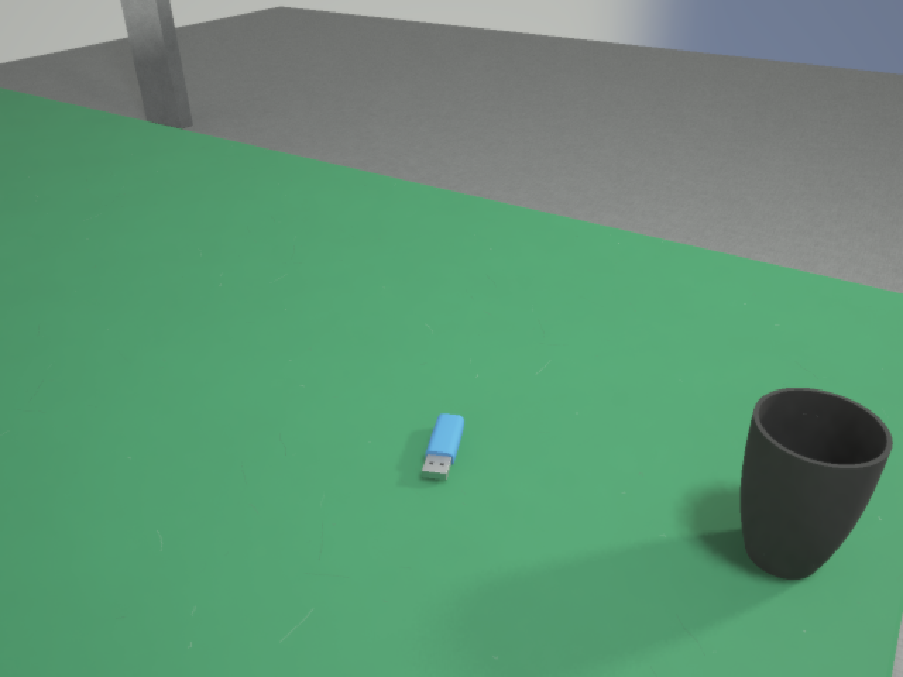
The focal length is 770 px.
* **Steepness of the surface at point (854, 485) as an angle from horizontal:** 89°
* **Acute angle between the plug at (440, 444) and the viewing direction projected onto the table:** 11°
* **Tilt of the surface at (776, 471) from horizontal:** 89°
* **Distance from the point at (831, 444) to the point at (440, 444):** 173 millimetres
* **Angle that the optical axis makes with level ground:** 32°
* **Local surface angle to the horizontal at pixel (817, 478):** 90°
